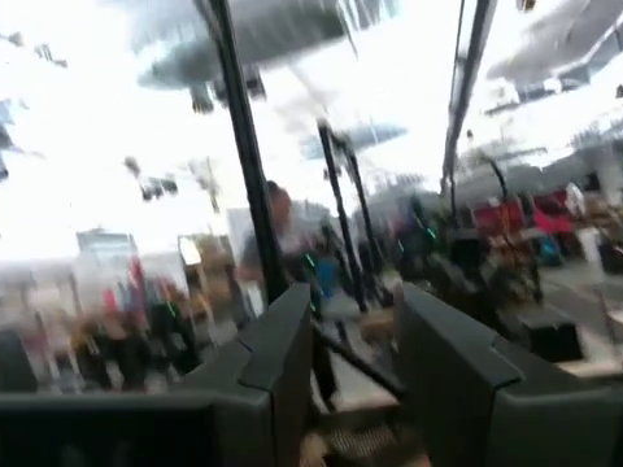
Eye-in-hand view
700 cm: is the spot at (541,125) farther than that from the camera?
No
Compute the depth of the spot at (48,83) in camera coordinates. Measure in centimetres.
305.3 cm
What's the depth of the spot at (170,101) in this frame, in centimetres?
345.9 cm
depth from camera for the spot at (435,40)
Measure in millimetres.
3332 mm
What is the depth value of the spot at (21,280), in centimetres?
325.0 cm
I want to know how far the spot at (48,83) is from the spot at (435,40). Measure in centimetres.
296.7 cm
